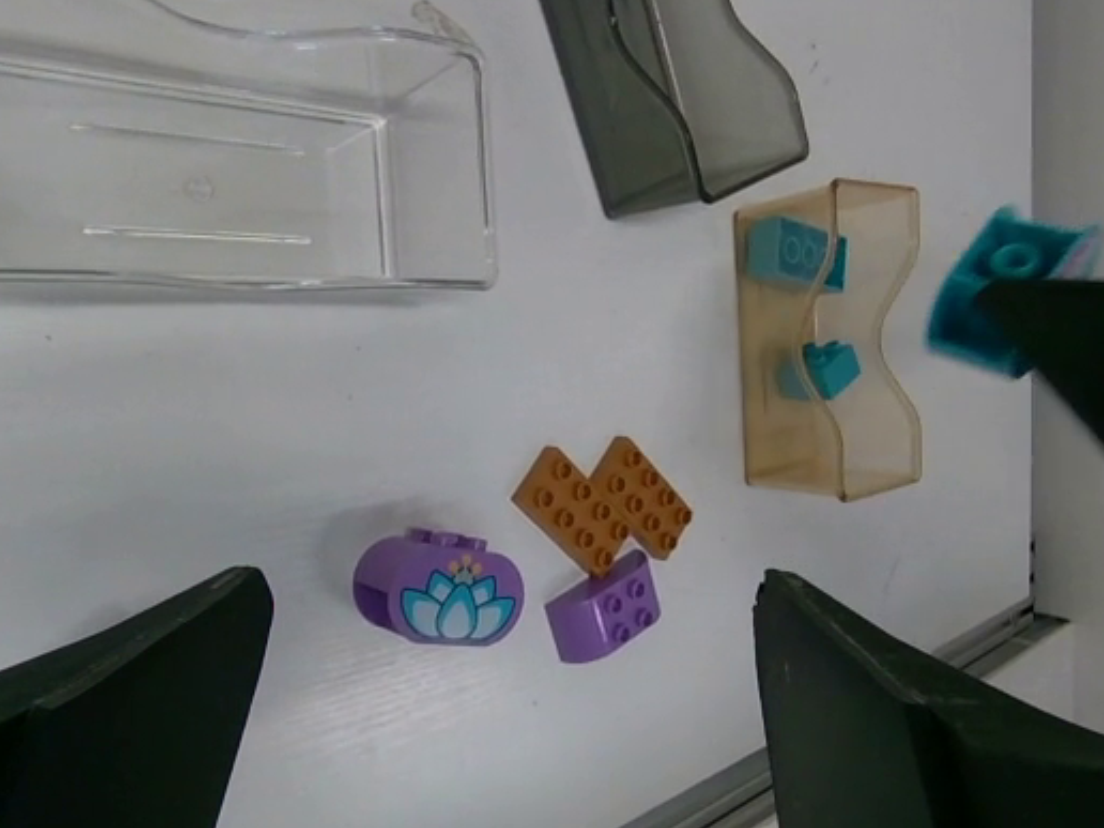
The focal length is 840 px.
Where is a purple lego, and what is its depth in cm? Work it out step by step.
Position in the image: (426, 585)
Opposite edges: (353, 581), (522, 593)
Span in pixels = sqrt((522 - 353)**2 + (593 - 581)**2) = 169 px
Real span ~ 6.8 cm
Distance from the camera = focal length * real span / span in pixels = 840 * 6.8 / 169 = 33.8 cm
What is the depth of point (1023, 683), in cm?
72.2
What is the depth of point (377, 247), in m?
0.33
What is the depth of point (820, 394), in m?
0.47
